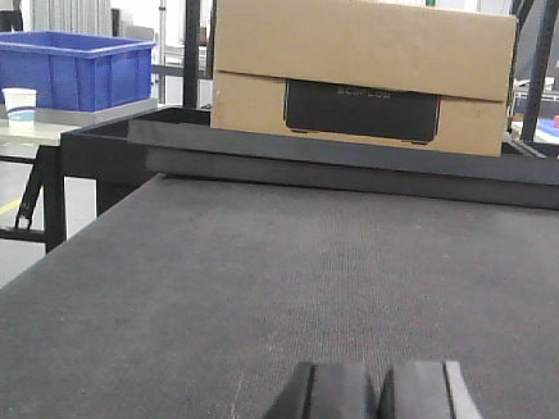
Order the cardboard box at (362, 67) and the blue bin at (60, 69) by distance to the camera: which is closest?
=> Comparing how far the cardboard box at (362, 67) and the blue bin at (60, 69) are from the camera, the nearer is the cardboard box.
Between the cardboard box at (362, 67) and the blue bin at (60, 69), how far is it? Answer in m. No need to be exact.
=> As the crow flies, the blue bin at (60, 69) to the cardboard box at (362, 67) is 0.89 m.
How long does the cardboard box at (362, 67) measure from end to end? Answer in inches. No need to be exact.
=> A ruler laid along the cardboard box at (362, 67) would read about 18 in.
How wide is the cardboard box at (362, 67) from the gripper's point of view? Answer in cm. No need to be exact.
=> The width of the cardboard box at (362, 67) is 21 cm.
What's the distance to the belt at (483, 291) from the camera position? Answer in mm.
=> The depth of the belt at (483, 291) is 650 mm.
